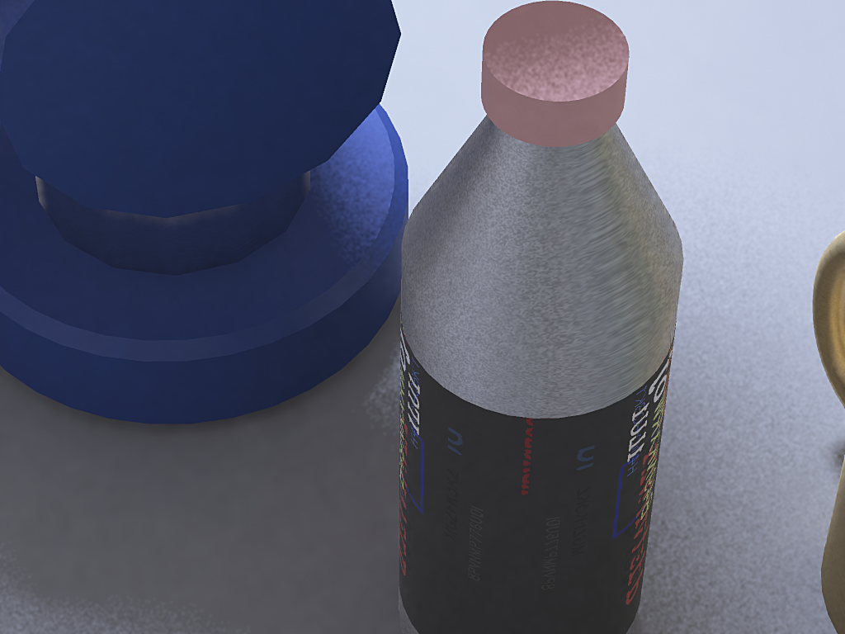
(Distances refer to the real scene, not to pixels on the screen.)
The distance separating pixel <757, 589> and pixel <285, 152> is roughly 6.7in.
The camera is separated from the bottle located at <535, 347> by 21.9in.
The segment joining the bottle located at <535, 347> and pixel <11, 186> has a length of 9.1in.
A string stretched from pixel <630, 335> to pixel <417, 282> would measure 1.9in.
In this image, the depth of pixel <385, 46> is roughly 25.5in.
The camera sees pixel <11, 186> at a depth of 28.9in.
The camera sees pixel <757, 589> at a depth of 27.1in.
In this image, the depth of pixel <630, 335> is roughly 22.1in.
